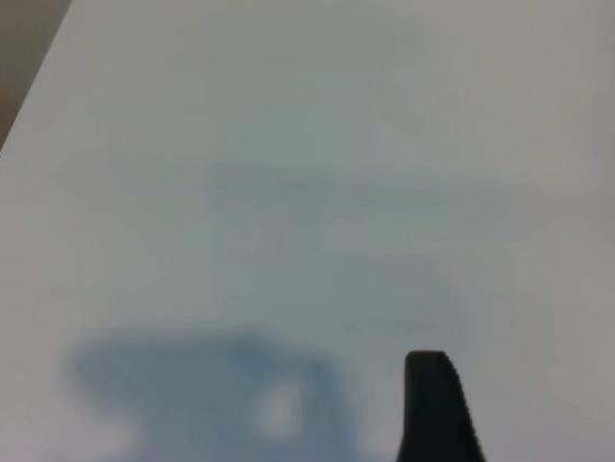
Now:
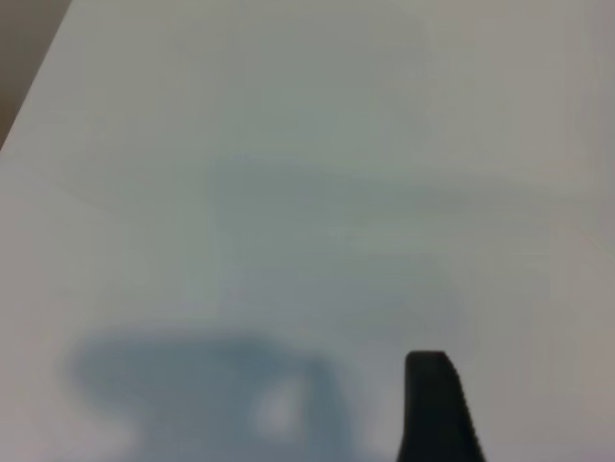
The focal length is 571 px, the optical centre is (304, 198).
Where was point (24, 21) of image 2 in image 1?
[24, 21]
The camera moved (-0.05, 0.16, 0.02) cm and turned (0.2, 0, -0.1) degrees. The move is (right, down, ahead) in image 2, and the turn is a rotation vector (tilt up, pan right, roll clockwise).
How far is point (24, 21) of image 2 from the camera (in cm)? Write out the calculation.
Match in image 1: (24, 21)
Lens distortion: small
Without the rotation = (24, 21) rotated by (-0.2, 0, 0.1) degrees = (25, 23)
Parallax in y = 23 − 21 = 2 px, too small to triangulate
Depth by eye ≈ 62.7 cm
